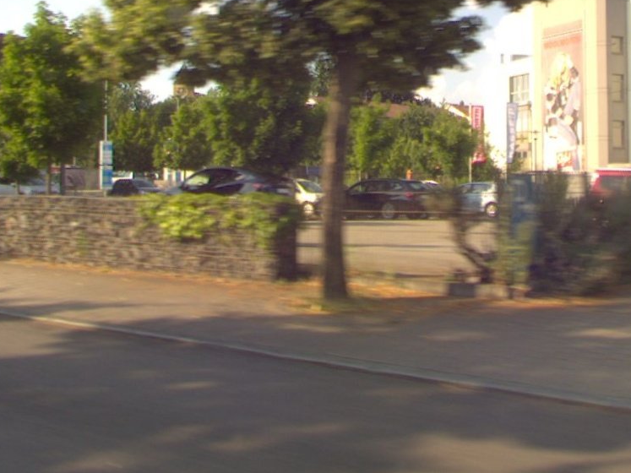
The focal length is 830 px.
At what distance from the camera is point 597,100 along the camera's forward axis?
61713 millimetres

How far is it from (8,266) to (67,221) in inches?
34.9

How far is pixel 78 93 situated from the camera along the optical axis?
73.7 feet

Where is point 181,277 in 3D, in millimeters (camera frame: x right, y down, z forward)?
(-1543, 447, 9832)

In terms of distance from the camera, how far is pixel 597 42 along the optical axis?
6143 centimetres

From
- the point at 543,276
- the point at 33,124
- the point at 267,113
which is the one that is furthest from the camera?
the point at 267,113

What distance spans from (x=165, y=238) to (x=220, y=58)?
303cm

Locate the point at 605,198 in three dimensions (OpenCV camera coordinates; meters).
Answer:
(3.56, -0.44, 10.02)

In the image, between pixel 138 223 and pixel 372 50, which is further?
pixel 138 223

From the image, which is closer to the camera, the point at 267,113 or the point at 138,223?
the point at 138,223

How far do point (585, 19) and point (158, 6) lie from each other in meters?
59.6

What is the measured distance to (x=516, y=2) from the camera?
904cm

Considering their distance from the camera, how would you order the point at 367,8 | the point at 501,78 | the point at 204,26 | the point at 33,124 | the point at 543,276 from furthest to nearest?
1. the point at 501,78
2. the point at 33,124
3. the point at 543,276
4. the point at 204,26
5. the point at 367,8

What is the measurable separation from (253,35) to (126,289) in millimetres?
3027

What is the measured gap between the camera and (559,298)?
28.1 ft

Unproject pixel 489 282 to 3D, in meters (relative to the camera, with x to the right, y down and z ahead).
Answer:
(1.80, 0.45, 8.53)

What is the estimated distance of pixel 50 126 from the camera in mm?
21704

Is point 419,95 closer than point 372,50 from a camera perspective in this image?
No

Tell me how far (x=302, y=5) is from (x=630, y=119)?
6015cm

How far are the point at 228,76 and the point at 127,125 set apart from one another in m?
62.6

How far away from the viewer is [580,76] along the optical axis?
207 feet

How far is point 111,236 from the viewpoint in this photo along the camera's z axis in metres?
10.7

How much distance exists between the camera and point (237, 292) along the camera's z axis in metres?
8.85
